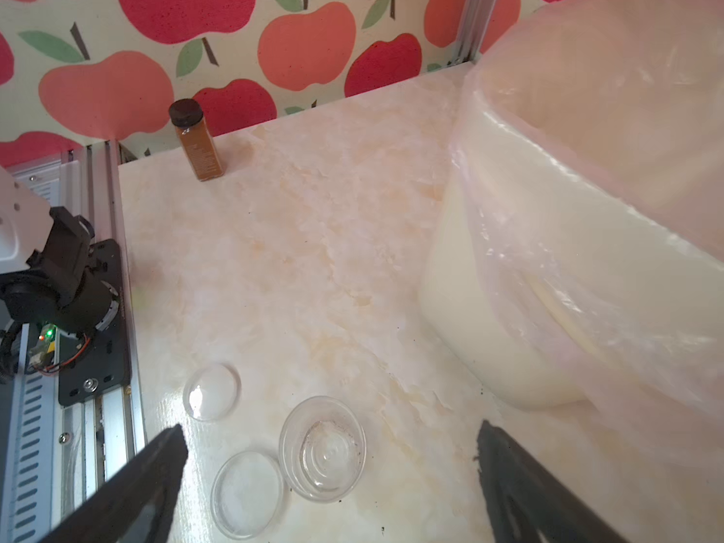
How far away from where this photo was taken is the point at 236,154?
53.0cm

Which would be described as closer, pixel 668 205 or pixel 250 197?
pixel 668 205

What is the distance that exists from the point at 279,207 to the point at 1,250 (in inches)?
12.20

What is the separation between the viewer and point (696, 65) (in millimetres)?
248

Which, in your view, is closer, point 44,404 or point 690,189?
point 690,189

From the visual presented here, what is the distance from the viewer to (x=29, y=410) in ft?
1.066

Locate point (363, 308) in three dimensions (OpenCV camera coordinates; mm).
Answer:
(0, 42, 415)

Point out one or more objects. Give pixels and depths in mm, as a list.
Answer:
- empty jar (323,450): 336 mm
- black cap (187,113): 412 mm

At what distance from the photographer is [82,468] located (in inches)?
12.08

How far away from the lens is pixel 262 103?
606 millimetres

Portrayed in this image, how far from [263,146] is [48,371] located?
413mm

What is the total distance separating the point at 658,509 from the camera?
1.115 ft

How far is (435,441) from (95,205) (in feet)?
1.830

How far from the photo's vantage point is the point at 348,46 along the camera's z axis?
60.2 centimetres

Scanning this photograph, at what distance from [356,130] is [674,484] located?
569mm

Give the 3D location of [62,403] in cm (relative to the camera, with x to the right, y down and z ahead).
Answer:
(-32.3, 13.2, 32.4)

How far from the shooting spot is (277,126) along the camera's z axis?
57.1cm
